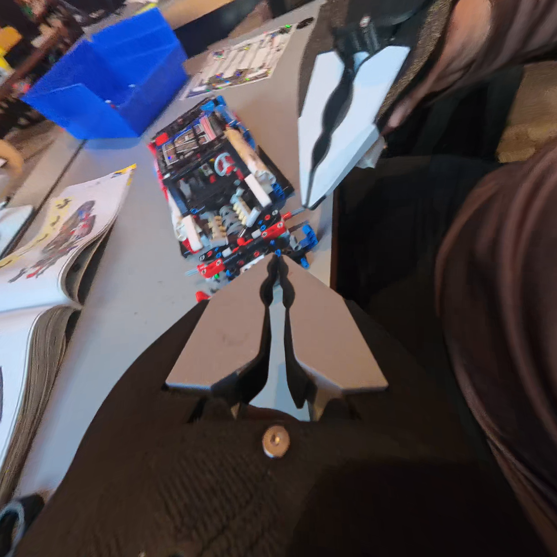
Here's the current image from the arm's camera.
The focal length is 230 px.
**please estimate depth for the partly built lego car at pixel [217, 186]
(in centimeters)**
It's about 21.9 centimeters away.

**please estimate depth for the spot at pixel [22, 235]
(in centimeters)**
It's about 44.9 centimeters away.

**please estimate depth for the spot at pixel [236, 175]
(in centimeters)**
It's about 22.1 centimeters away.

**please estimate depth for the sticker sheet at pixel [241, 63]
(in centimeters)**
It's about 43.4 centimeters away.

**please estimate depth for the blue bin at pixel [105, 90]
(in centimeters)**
It's about 59.5 centimeters away.

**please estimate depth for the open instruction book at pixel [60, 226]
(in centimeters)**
It's about 40.3 centimeters away.

